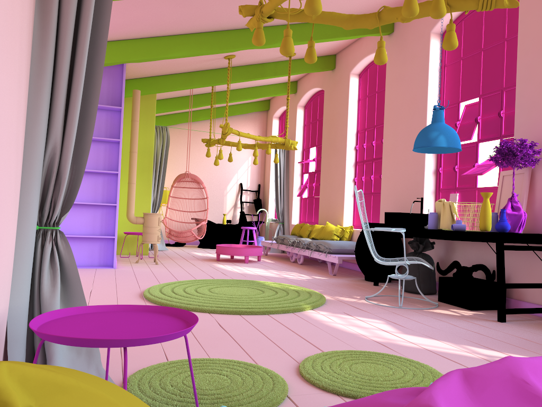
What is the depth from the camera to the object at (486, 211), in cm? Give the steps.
Opposite edges: (486, 192), (485, 231)
Actual size across the line of sight ≈ 39.0 cm
Size in the image = sqrt((486 - 485)^2 + (231 - 192)^2) = 39 px
Focal length ≈ 470 px
Distance = focal length * actual size / size in the image = 470 * 39.0 / 39 = 470.0 cm
